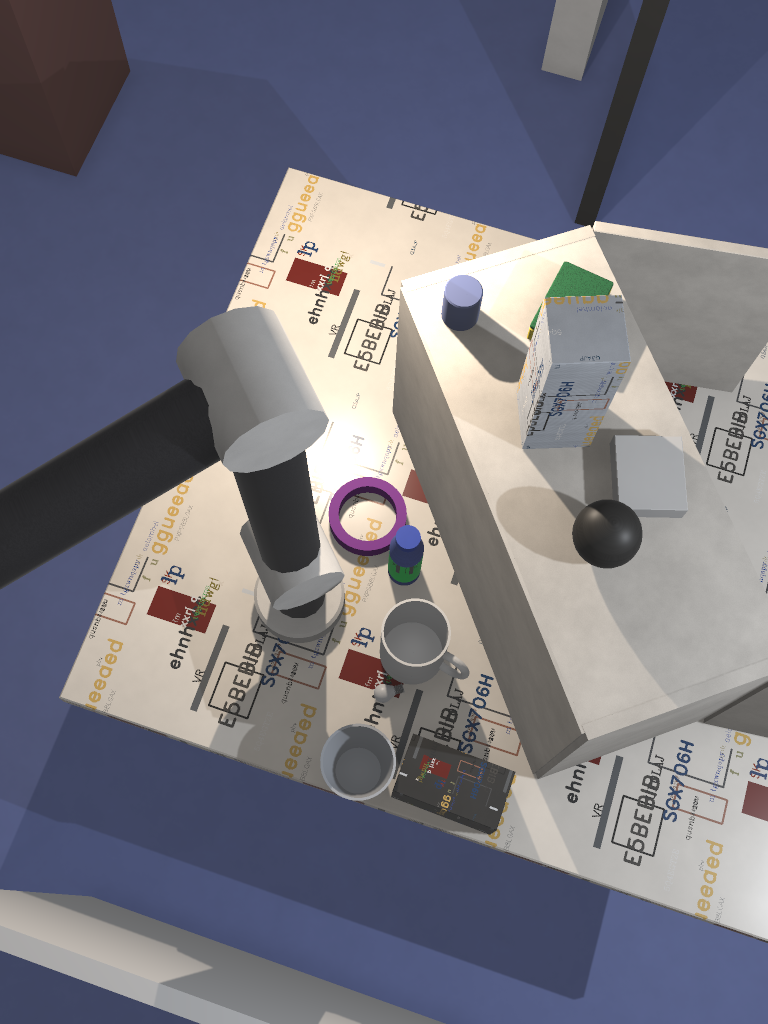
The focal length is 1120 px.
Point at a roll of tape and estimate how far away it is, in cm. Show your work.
Location: (360, 488)
Edge pixels: (344, 547), (387, 483)
Size in pixels = sqrt((387 - 344)^2 + (547 - 483)^2) = 77 px
True size ≈ 10.4 cm
Depth = focal length * true size / size in pixels = 1120 * 10.4 / 77 = 151.3 cm
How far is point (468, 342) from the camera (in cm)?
121.6
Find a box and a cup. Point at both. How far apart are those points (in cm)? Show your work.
Box: pixel (649, 474), depth ≈ 114.2 cm
Cup: pixel (358, 762), depth ≈ 137.6 cm
Gap in the image plane ≈ 45.8 cm
Depth gap = 137.6 - 114.2 = 23.4 cm
Total distance = sqrt(gap in the image plane^2 + depth gap^2) = sqrt(45.8^2 + 23.4^2) = 51.4 cm
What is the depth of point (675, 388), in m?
1.562
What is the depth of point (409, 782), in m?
1.301
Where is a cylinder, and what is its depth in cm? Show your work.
Location: (461, 302)
Edge pixels: (458, 330), (466, 275)
Size in pixels = sqrt((466 - 458)^2 + (330 - 275)^2) = 56 px
True size ≈ 6.1 cm
Depth = focal length * true size / size in pixels = 1120 * 6.1 / 56 = 122.0 cm
